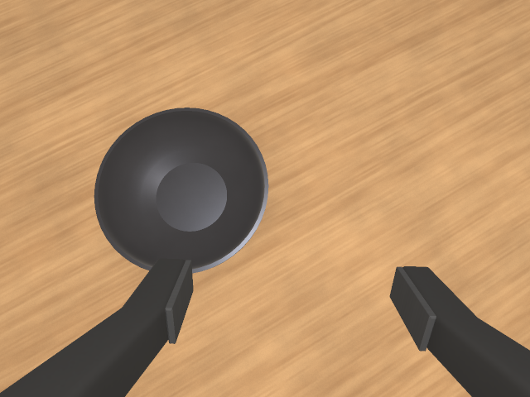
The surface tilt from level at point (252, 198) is 40°.
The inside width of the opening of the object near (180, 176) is 12.7 cm.
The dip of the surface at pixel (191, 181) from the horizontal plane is 0°.
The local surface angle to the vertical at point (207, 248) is 57°.
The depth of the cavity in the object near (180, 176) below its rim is 3.3 cm.
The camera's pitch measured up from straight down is 14°.
